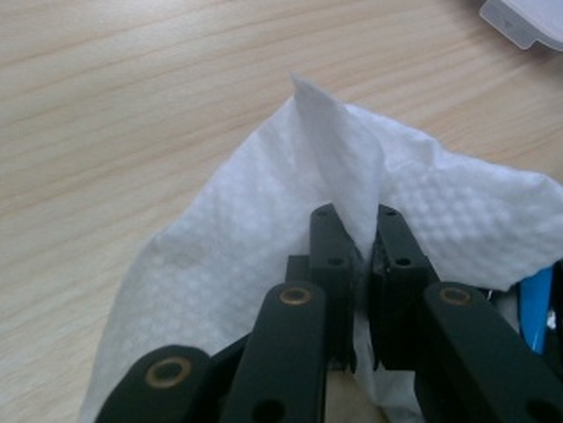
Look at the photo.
Euclidean distance point (13, 184) to the white wet wipe at (437, 212) = 11.1 cm
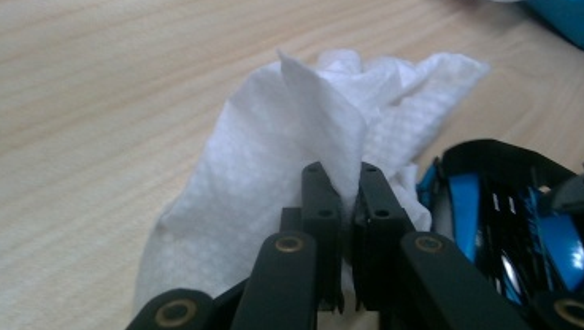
Euclidean distance point (2, 97) to point (127, 268) = 6.1 cm
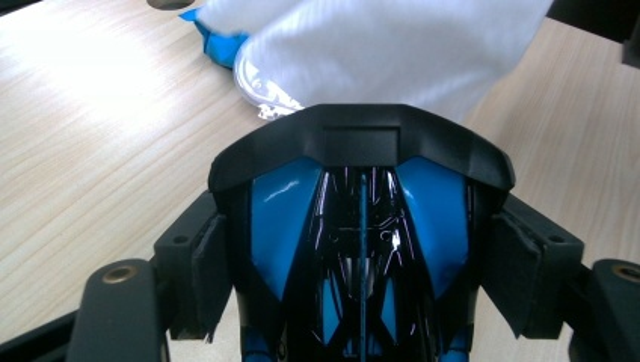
Euclidean distance point (56, 201) to the blue packet at (215, 41) = 16.3 cm
